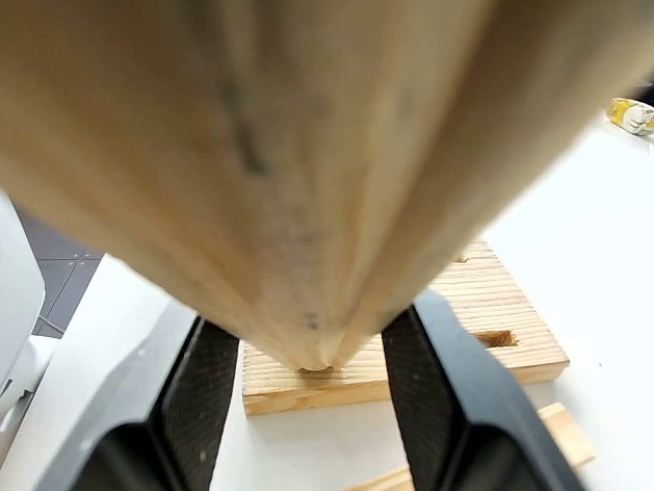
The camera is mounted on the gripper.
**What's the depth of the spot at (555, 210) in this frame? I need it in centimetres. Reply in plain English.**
Roughly 40.2 cm.

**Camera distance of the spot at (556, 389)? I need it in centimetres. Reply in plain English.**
That's 23.3 cm.

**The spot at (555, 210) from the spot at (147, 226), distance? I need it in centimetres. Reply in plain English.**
Just about 47.3 cm.

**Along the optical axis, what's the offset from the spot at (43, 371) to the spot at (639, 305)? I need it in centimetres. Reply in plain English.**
The gap is 8.2 cm.

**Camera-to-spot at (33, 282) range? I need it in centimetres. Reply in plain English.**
It's roughly 20.2 cm from the lens.

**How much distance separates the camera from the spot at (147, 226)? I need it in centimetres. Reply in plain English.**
Close to 4.9 cm.

